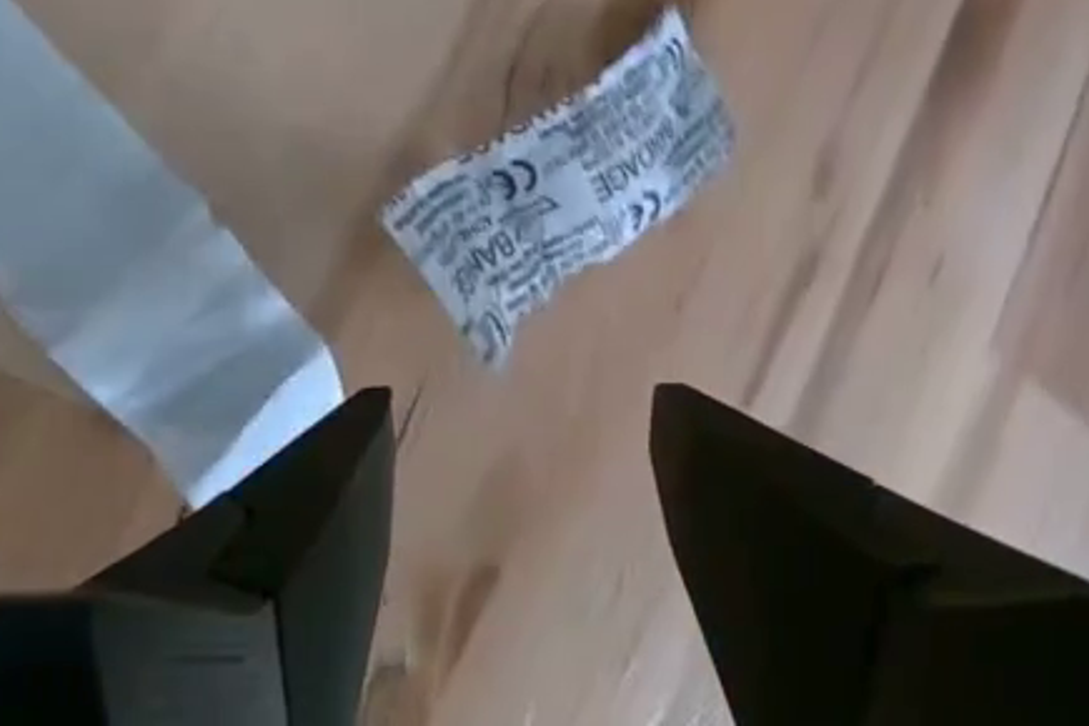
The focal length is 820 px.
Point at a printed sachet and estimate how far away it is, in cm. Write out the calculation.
Location: (567, 184)
Opposite edges: (531, 119), (625, 246)
Size in pixels = √((625 − 531)² + (246 − 119)²) = 158 px
Physical size ≈ 2.7 cm
Distance = focal length × physical size ÷ size in pixels = 820 × 2.7 ÷ 158 = 14.0 cm
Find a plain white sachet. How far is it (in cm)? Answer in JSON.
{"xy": [53, 264], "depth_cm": 11.0}
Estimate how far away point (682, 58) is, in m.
0.147
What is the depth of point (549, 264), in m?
0.134
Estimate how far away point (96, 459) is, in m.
0.112
